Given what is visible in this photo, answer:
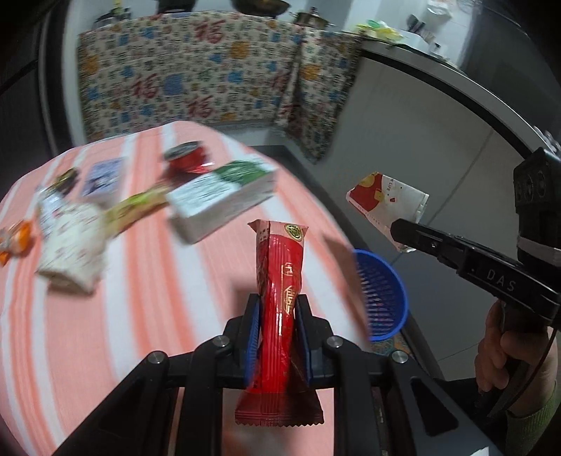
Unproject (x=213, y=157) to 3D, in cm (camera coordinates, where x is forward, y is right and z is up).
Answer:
(30.7, -10.1, 13.3)

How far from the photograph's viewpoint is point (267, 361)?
3.53 inches

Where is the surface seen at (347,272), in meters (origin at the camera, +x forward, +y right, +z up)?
(0.231, 0.080, -0.034)

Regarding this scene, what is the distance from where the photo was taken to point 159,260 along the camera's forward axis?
18.7 centimetres

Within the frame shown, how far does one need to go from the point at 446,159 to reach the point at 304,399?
2.059 ft

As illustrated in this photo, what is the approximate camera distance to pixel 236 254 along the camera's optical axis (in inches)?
8.36

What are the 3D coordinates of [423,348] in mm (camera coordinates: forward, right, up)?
(577, 534, -389)

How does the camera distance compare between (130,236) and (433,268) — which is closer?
(130,236)

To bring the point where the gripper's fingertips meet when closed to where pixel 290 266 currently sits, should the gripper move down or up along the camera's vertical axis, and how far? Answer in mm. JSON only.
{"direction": "up", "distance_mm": 22}

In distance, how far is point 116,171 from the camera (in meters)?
0.21

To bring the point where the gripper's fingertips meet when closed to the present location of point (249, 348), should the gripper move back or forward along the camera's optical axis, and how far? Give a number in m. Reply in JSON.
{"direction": "back", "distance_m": 0.052}

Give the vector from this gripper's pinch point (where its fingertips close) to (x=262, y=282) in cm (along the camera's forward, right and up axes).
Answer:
(-1.7, -0.8, 1.3)

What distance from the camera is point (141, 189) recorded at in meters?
0.24

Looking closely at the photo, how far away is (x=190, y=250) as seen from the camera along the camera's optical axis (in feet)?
0.67

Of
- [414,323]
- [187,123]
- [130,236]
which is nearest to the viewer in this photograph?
[130,236]

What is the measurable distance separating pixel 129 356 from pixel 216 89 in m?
0.94

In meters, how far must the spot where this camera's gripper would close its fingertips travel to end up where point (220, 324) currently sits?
0.07

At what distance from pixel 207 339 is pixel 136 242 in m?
0.13

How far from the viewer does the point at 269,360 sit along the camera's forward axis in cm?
9.0

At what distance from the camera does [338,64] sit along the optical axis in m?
0.58

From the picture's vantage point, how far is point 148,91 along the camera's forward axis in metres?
0.57

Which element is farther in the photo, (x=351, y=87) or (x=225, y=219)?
(x=351, y=87)

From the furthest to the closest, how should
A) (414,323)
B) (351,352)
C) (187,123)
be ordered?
(414,323) → (187,123) → (351,352)

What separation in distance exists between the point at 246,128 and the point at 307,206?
867 mm

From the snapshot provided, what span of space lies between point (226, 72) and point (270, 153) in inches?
22.27

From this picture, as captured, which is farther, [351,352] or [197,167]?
[197,167]

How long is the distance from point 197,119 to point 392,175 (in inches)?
32.05
